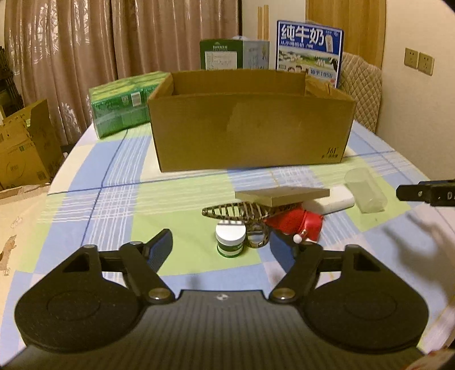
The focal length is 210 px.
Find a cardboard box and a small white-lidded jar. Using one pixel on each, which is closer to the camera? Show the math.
Cardboard box: pixel (241, 118), depth ≈ 29.7 cm
Small white-lidded jar: pixel (231, 233), depth ≈ 21.0 cm
Depths: 21.0 < 29.7
Answer: small white-lidded jar
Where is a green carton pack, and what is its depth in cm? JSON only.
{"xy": [119, 103], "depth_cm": 43.8}
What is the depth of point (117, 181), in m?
0.33
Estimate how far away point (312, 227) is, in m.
0.21
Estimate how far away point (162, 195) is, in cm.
30.6
